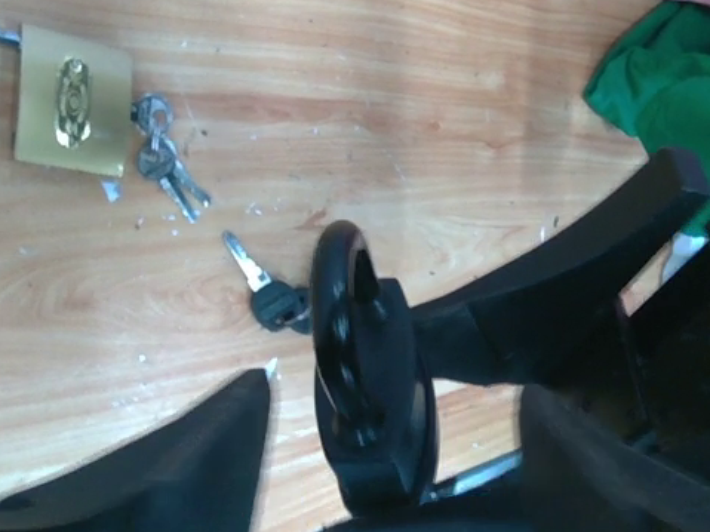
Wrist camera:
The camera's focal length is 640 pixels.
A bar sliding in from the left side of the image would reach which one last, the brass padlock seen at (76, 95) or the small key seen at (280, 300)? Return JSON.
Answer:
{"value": "the small key"}
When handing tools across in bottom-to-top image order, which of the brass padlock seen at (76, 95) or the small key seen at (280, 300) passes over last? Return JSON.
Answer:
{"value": "the brass padlock"}
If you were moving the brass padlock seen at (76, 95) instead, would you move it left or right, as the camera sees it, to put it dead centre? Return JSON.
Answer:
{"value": "right"}
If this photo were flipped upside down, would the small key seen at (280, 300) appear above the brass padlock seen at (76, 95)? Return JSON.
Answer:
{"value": "yes"}
